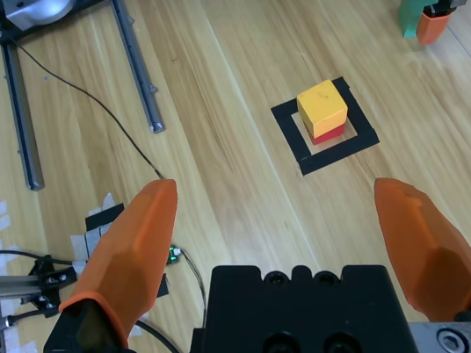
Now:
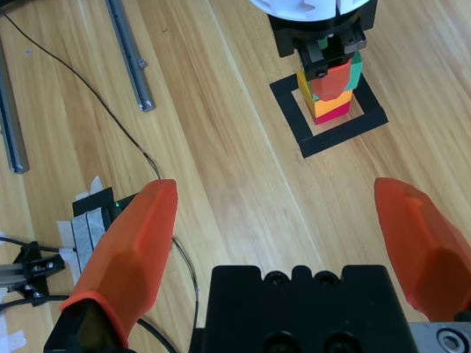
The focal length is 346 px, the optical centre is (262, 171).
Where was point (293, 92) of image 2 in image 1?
[293, 115]
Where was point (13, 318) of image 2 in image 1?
[26, 329]
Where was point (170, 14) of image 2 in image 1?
[180, 45]
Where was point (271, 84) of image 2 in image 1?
[272, 108]
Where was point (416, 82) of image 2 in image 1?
[404, 107]
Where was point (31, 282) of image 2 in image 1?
[45, 293]
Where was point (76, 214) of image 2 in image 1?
[88, 229]
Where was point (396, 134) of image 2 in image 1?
[387, 154]
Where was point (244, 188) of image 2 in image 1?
[248, 203]
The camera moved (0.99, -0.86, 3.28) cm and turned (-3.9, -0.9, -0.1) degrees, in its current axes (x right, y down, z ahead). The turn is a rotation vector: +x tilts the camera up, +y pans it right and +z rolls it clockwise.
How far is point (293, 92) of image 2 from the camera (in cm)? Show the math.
Match in image 1: (293, 115)
Lens distortion: small
With the camera's turn undone = (293, 115) rotated by (3.9, 0.9, 0.1) degrees = (299, 90)
Parallax in x = 299 - 293 = 6 px, too small to triangulate
Depth by eye ~ 40.7 cm
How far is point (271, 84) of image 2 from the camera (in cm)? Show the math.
Match in image 1: (272, 108)
Lens distortion: small
With the camera's turn undone = (272, 108) rotated by (3.9, 0.9, 0.1) degrees = (278, 83)
Parallax in x = 278 - 271 = 7 px, too small to triangulate
Depth by eye ~ 41.5 cm
